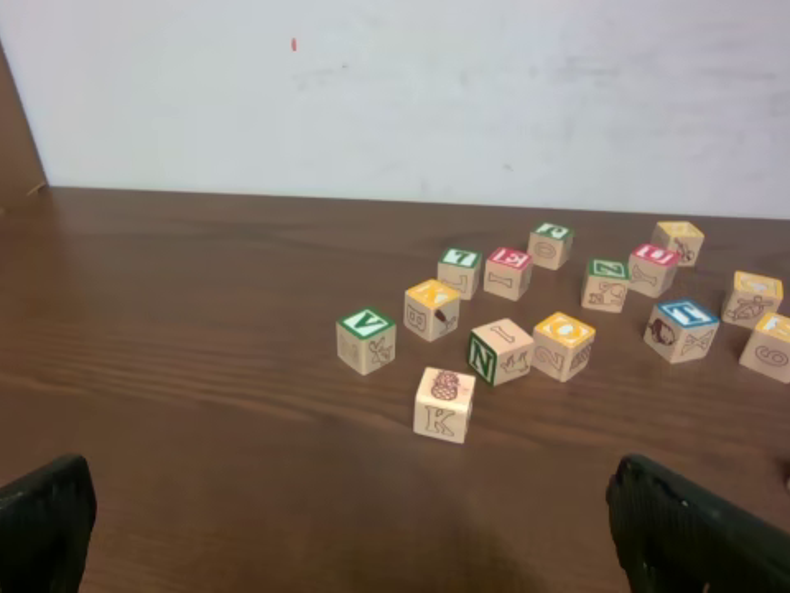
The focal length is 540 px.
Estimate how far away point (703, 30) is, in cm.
48.1
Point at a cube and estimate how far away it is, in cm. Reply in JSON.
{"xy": [501, 343], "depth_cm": 34.1}
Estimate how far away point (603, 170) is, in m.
0.561
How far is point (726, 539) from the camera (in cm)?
6.9
